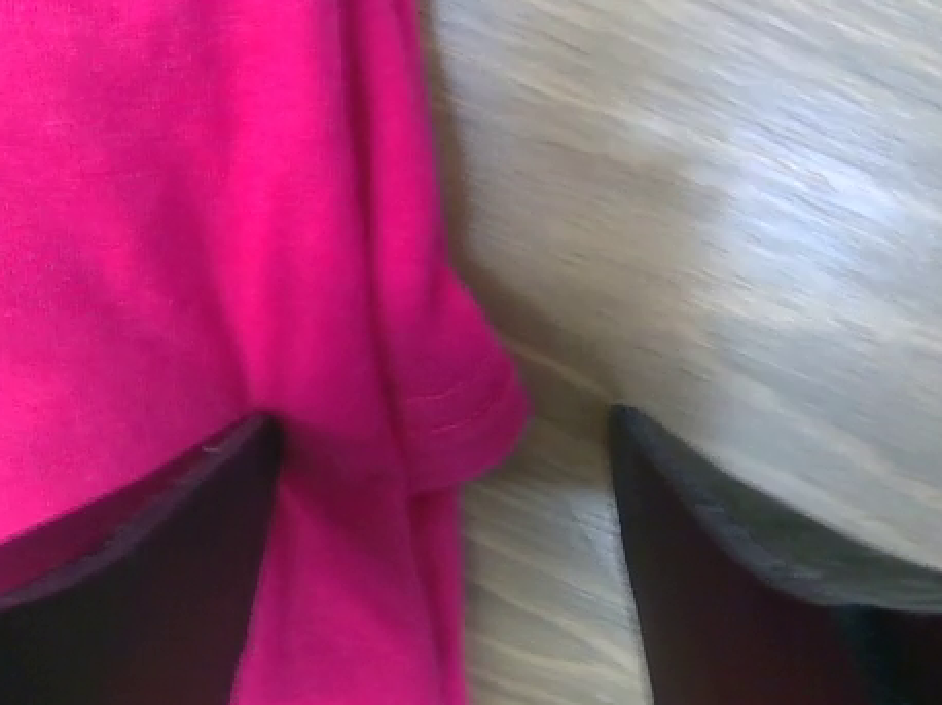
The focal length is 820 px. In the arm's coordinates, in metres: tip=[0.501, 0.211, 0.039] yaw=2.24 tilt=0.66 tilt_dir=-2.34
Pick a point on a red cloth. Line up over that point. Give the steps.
Red cloth: pixel (124, 198)
Where the gripper would land: (440, 427)
Error right in the image: about -0.051 m
Error up in the image: about 0.043 m
Image right, in the arm's axes = (cos(yaw), sin(yaw)) = (cos(2.24), sin(2.24)) = (-0.620, 0.784)
Image up, in the arm's axes = (-sin(yaw), cos(yaw)) = (-0.784, -0.620)
Move = error right * image right + error up * image up = -0.051 * (-0.620, 0.784) + 0.043 * (-0.784, -0.620) = (-0.002, -0.067) m
New position = tip + move = (0.501, 0.211) + (-0.002, -0.067) = (0.499, 0.144) m
Length of the move = sqrt((-0.002)^2 + (-0.067)^2) = 0.067 m
Lined up before moving (within 0.02 m)? 0.067 >= 0.02, so no
